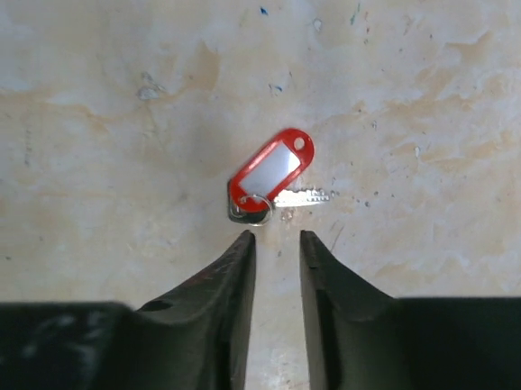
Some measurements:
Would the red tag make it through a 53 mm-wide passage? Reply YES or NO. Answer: YES
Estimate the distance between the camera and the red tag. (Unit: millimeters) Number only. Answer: 176
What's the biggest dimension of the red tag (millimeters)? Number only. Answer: 49
